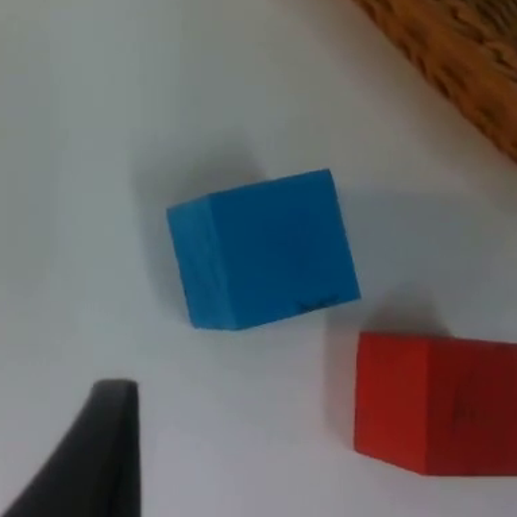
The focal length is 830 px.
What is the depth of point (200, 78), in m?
0.34
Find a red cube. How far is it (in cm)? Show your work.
Position in the image: (444, 402)
Edges: (442, 474), (448, 337)
Size in pixels = sqrt((448 - 442)^2 + (474 - 337)^2) = 137 px
True size ≈ 4.8 cm
Distance = focal length * true size / size in pixels = 830 * 4.8 / 137 = 29.1 cm
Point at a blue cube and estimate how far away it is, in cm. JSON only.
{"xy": [263, 257], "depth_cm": 28.8}
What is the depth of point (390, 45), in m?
0.37
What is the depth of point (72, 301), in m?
0.31
